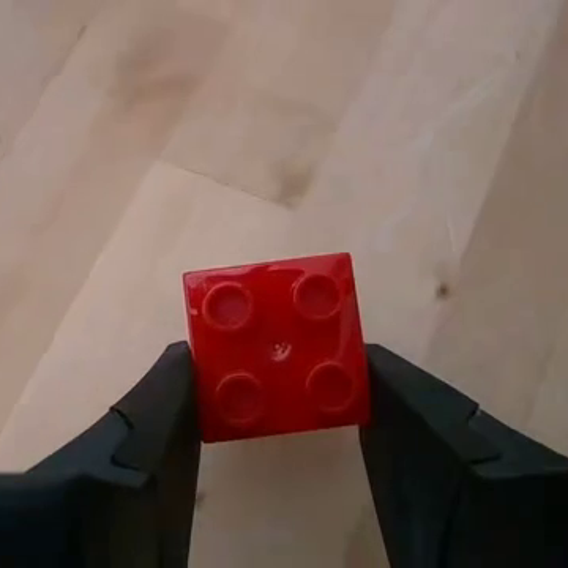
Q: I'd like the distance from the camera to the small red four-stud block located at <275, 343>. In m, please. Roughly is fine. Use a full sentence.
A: From the lens, the small red four-stud block located at <275, 343> is about 0.09 meters away.
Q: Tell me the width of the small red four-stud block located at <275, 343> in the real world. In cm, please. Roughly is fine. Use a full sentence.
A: The breadth of the small red four-stud block located at <275, 343> is about 3 centimeters.
